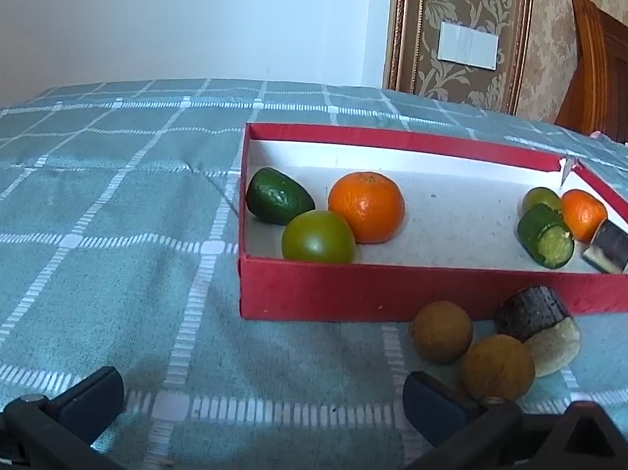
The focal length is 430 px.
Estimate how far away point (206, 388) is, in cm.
15.7
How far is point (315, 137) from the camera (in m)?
0.325
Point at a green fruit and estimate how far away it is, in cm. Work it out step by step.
Pixel: (318, 236)
Edges: (282, 236), (353, 236)
Apparent size = 353 − 282 = 71 px
Actual size ≈ 3.4 cm
Distance from the camera = focal length × actual size / apparent size = 430 × 3.4 / 71 = 20.6 cm
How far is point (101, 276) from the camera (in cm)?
21.1
